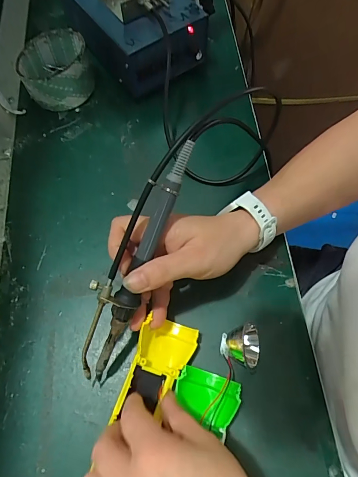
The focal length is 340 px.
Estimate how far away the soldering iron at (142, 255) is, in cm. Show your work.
Edge pixels: (194, 144), (82, 364)
True size parallel to the image plane ≈ 19.6 cm
Apparent size = √((194 − 82)² + (364 − 144)²) = 247 px
Distance = focal length × true size ÷ apparent size = 340 × 19.6 ÷ 247 = 27.0 cm
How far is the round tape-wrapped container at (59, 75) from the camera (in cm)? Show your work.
Edge pixels: (58, 28), (58, 112)
True size parallel to the image plane ≈ 10.7 cm
Apparent size = 112 − 28 = 84 px
Distance = focal length × true size ÷ apparent size = 340 × 10.7 ÷ 84 = 43.3 cm
